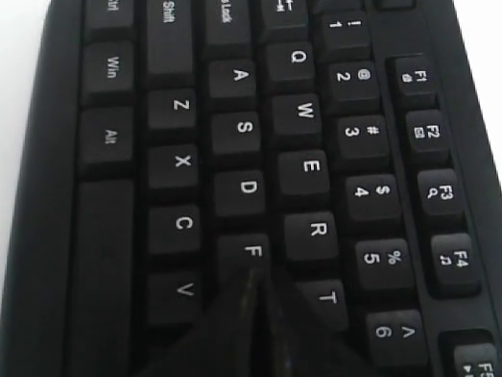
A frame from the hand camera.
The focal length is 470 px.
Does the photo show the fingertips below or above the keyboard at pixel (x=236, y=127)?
below
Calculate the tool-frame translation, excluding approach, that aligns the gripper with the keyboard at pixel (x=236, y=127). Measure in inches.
0.2 inches to the left; 1.7 inches up
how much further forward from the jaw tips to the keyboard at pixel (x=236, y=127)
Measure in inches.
about 1.6 inches
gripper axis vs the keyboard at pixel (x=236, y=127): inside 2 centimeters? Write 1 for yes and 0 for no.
0
